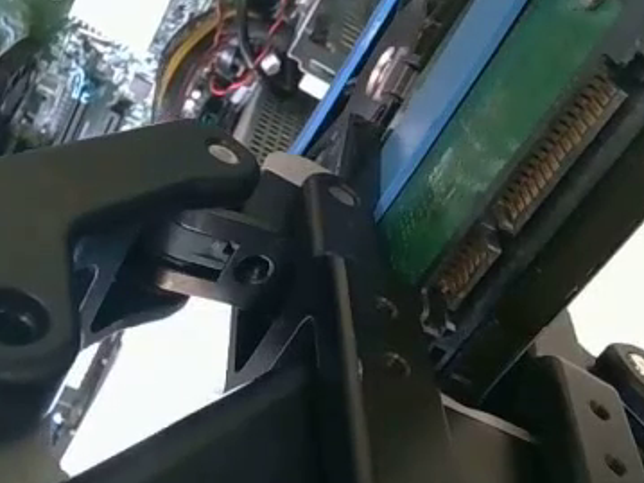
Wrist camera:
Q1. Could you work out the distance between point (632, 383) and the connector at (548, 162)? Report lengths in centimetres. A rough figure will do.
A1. 4 cm.

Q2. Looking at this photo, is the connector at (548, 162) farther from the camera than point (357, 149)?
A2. No.

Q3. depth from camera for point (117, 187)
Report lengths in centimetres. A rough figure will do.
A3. 9 cm.

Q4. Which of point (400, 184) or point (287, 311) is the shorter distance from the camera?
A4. Point (287, 311).

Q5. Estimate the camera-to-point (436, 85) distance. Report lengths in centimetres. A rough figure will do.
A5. 13 cm.

